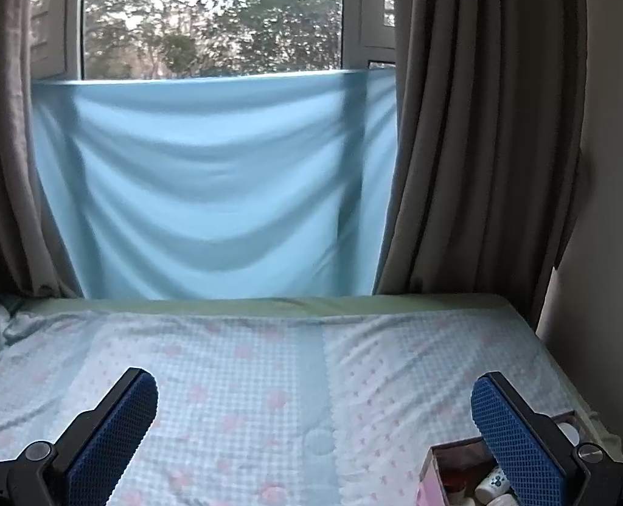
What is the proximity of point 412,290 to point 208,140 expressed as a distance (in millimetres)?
770

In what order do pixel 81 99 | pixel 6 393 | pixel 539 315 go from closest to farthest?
pixel 6 393 < pixel 81 99 < pixel 539 315

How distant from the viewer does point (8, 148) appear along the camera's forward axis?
76.3cm

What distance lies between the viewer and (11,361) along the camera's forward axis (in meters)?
0.74

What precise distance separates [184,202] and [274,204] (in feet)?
0.96

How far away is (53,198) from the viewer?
1.06 m

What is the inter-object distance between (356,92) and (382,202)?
0.36 m

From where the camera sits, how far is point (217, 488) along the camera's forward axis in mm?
538

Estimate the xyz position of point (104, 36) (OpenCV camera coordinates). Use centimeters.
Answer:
(-66.2, -70.2, 92.4)

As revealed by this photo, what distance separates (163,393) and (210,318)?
0.870 feet

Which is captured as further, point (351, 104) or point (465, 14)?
point (351, 104)

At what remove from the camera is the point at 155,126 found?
1037 millimetres

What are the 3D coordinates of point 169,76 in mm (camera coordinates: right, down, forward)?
(-435, -543, 1005)

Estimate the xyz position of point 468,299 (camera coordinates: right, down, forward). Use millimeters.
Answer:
(469, 136, 1047)

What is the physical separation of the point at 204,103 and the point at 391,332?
0.83 m

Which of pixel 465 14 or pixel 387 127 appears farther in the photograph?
pixel 387 127

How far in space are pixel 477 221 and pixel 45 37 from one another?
150.1 cm

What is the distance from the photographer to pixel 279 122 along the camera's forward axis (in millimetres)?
1063

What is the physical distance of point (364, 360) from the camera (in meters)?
0.83

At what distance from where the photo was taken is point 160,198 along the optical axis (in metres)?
1.13

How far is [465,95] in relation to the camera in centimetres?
83.4

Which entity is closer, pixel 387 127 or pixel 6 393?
pixel 6 393

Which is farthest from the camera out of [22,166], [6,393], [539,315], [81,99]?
[539,315]
